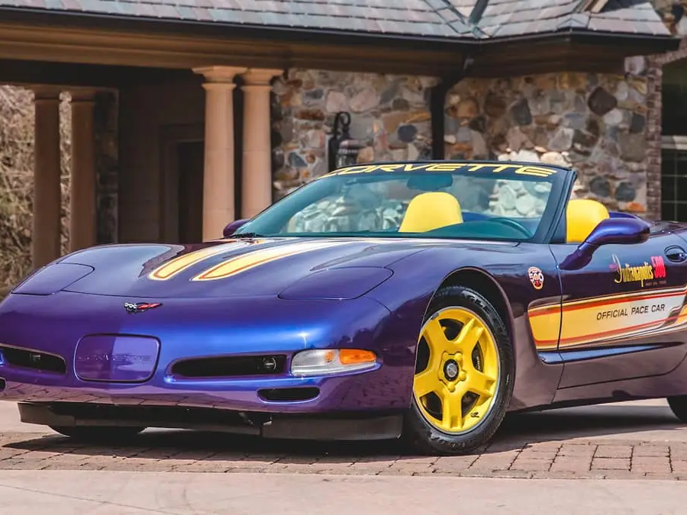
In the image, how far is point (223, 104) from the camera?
1524 cm

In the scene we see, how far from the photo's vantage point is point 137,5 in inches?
551

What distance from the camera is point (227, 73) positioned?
15.1 m

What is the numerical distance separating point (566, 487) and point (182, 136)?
12173 millimetres

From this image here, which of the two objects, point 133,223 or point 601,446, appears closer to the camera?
point 601,446

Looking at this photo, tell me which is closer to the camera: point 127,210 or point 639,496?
point 639,496

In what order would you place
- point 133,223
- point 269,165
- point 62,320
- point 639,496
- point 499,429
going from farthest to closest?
1. point 133,223
2. point 269,165
3. point 499,429
4. point 62,320
5. point 639,496

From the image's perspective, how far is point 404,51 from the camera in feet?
50.8

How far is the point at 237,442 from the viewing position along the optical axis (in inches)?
287

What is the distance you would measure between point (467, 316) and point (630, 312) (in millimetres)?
1341

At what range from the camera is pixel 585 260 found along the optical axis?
764cm

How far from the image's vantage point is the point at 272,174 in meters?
15.5

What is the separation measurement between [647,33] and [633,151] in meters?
1.19

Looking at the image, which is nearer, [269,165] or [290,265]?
[290,265]

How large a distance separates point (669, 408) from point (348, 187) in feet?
10.2

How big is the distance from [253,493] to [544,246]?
8.02ft

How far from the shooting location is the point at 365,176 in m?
8.27

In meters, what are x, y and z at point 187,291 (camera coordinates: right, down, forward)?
(-0.63, 0.14, 6.70)

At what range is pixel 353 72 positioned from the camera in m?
15.6

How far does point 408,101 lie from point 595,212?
7.80 m

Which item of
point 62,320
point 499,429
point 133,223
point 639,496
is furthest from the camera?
point 133,223

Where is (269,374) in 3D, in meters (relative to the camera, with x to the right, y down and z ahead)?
(-0.29, 0.45, 6.41)

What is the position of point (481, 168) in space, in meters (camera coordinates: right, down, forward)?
(0.68, -0.44, 8.14)
